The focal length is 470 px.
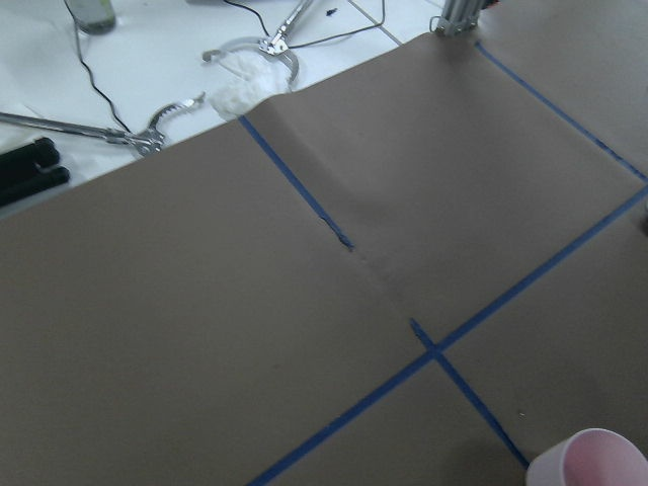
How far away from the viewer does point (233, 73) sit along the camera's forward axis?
808 mm

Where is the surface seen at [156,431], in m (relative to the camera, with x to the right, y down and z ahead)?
(-0.153, 0.169, 0.428)

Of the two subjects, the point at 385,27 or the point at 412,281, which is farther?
the point at 385,27

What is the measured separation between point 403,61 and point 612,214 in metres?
0.358

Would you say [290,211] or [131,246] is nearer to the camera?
[131,246]

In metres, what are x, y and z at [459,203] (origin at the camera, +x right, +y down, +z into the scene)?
(0.167, -0.053, 0.585)

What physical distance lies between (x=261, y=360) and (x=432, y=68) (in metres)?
0.500

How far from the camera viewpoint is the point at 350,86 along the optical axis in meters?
0.672

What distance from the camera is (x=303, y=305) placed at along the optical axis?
50.1 centimetres

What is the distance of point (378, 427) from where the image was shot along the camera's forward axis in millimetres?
445

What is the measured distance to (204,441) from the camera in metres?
0.427

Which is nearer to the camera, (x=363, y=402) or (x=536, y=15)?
(x=363, y=402)

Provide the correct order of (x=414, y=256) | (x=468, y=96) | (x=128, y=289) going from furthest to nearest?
(x=468, y=96)
(x=414, y=256)
(x=128, y=289)

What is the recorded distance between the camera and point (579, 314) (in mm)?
522

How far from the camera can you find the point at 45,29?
2.713 ft

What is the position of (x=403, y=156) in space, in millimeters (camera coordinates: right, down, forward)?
(103, -117, 615)

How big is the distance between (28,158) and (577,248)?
0.729m

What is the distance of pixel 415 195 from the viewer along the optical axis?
1.921 ft

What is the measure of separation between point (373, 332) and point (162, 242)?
9.93 inches

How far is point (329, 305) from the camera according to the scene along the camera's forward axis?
0.503 meters

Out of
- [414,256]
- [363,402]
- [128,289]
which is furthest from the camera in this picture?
[414,256]

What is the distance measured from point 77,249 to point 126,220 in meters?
0.059

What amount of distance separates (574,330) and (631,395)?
81 mm
